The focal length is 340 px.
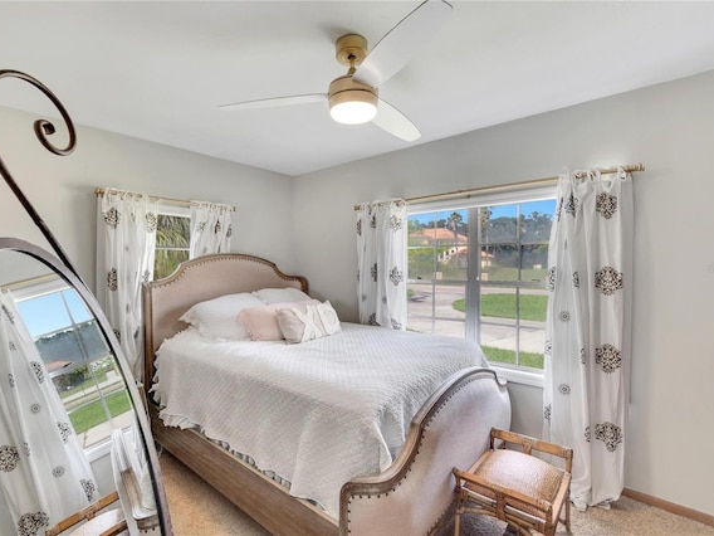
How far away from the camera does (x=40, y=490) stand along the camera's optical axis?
0.65m

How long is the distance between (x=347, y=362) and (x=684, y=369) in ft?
6.13

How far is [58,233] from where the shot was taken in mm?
2244

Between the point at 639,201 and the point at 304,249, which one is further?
the point at 304,249

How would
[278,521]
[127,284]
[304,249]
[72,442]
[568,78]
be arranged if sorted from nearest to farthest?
[72,442] → [278,521] → [568,78] → [127,284] → [304,249]

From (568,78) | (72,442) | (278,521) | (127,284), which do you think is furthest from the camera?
(127,284)

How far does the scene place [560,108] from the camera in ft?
7.46

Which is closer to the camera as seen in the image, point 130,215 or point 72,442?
point 72,442

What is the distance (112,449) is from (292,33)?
1621 millimetres

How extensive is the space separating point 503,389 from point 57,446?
2.29 m

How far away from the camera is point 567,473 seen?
165 centimetres

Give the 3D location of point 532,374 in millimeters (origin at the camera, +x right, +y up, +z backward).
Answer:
(1240, -753, -2427)

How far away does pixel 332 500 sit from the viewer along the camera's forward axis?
1379 millimetres

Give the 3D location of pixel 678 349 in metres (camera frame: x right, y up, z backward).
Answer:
(1.79, -0.45, -1.93)

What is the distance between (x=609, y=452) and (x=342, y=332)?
1.82 metres

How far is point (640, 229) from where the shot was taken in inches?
80.0

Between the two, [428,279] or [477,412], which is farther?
[428,279]

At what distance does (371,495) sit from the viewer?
126 centimetres

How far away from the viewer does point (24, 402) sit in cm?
65

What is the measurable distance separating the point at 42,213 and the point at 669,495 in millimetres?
4175

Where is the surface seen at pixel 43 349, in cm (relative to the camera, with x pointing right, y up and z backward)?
(-66, -17, -70)

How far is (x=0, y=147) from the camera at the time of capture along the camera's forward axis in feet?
6.70

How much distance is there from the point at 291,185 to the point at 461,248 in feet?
6.97
